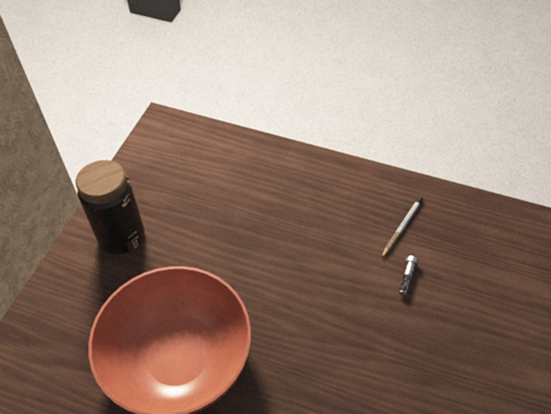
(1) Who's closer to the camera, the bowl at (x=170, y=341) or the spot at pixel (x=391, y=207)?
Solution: the bowl at (x=170, y=341)
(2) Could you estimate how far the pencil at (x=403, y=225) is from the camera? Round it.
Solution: around 80 centimetres
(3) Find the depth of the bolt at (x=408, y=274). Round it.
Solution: around 74 centimetres
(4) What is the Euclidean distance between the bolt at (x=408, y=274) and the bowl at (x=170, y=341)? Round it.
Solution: around 30 centimetres
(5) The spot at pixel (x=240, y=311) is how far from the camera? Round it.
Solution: around 68 centimetres
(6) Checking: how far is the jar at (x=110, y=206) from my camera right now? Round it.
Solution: around 69 centimetres
